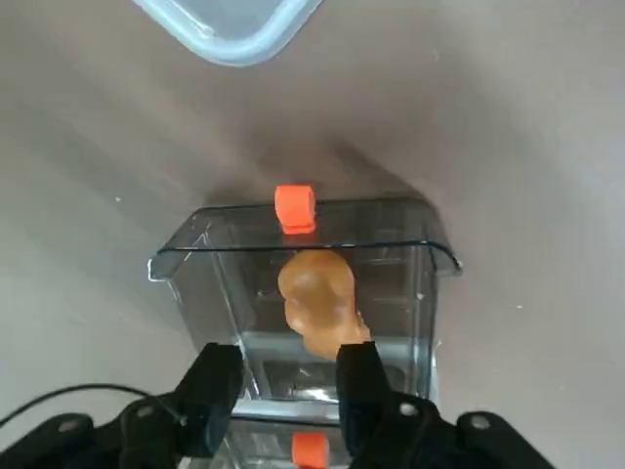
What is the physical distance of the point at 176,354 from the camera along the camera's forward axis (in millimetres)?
273

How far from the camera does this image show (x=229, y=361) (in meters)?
0.13

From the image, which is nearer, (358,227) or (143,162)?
(358,227)

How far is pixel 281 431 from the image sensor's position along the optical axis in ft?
0.63

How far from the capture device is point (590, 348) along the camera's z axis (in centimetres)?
21.7

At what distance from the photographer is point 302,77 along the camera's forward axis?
0.511 ft

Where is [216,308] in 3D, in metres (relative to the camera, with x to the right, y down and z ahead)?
(-0.063, 0.044, 0.240)

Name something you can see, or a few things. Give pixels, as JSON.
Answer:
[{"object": "clear drawer", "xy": [207, 298]}]

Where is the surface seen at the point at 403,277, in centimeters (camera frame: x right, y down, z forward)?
(4.8, 2.1, 20.6)

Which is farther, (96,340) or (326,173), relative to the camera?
(96,340)

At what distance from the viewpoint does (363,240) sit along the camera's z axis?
0.514ft

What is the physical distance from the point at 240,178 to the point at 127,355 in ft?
0.60

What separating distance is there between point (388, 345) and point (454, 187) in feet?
0.34

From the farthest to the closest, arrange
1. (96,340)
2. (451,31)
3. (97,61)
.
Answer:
(96,340) > (97,61) > (451,31)

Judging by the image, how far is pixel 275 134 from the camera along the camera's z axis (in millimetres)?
171

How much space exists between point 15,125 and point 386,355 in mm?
231

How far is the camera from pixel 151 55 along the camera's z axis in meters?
0.16
